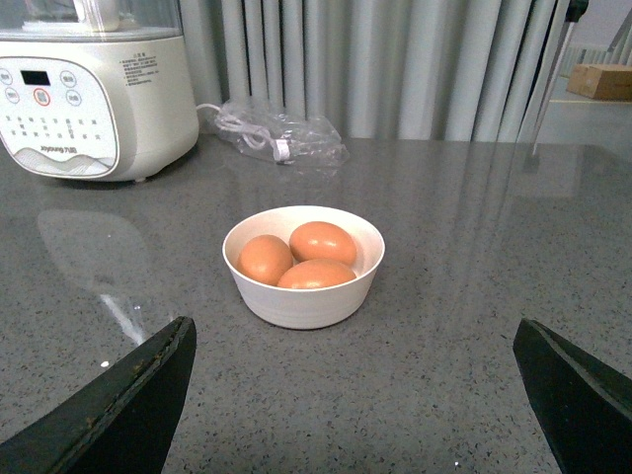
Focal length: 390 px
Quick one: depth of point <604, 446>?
73 millimetres.

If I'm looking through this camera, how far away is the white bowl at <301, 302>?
250 millimetres.

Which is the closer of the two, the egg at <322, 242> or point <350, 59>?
The egg at <322, 242>.

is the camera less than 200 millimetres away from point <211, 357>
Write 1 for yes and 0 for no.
0

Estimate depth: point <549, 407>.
87 millimetres.

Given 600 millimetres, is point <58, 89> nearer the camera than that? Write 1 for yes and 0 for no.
1

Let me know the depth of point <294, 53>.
636 millimetres.

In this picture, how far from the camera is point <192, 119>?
561 millimetres.

